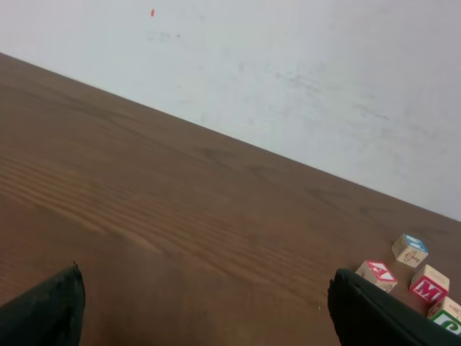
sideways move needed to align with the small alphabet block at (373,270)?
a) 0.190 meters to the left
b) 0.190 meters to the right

b)

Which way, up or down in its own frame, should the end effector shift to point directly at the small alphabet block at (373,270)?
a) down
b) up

a)

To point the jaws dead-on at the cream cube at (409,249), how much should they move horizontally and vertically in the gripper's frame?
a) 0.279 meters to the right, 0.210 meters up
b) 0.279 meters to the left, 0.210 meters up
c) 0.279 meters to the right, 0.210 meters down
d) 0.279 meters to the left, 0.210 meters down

c)

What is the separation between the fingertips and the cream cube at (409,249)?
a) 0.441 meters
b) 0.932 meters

a)

